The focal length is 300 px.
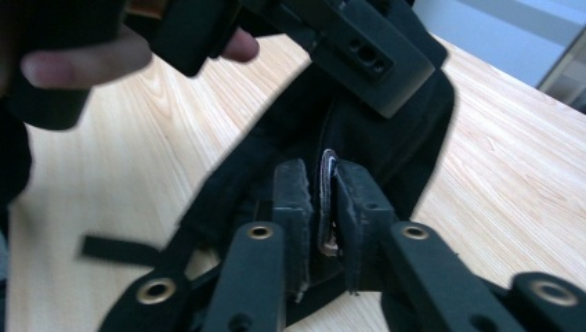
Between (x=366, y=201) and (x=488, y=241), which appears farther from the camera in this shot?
(x=488, y=241)

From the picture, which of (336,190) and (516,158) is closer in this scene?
(336,190)

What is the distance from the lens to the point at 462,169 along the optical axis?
288mm

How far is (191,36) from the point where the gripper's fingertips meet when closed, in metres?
0.082

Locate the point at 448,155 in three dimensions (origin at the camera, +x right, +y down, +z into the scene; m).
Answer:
(0.156, -0.010, 0.300)

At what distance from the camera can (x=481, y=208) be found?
0.256 m

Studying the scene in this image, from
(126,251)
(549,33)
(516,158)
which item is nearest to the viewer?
(126,251)

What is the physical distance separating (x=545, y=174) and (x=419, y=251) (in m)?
0.324

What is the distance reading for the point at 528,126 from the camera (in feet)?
1.159

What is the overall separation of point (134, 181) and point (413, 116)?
0.701 feet

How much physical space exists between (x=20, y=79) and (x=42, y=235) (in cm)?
12.5

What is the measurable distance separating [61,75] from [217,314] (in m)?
0.122

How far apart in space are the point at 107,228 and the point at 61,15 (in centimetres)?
14.4

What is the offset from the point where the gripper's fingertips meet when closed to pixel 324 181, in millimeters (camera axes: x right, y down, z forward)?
(2, -1, -14)

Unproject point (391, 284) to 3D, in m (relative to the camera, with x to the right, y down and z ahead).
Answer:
(0.022, 0.026, 0.065)

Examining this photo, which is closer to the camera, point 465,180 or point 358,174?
point 358,174

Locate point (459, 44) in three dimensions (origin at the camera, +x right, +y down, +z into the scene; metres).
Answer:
(0.709, -0.512, 1.267)

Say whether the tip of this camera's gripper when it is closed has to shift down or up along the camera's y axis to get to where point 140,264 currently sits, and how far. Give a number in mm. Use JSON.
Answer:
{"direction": "down", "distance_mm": 58}

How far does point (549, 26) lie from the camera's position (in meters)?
1.047

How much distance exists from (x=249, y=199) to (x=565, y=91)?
167.6 cm

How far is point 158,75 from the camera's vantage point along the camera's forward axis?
0.348 metres

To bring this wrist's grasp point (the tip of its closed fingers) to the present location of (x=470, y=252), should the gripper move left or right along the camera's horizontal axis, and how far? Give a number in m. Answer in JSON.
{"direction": "right", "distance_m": 0.125}

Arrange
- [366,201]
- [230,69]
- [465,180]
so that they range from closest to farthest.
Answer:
[366,201], [465,180], [230,69]

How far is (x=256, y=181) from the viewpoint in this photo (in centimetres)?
14.7

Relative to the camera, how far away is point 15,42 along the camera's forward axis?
117 mm

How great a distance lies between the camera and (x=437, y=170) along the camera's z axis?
0.284 meters

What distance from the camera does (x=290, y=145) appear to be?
0.143 m
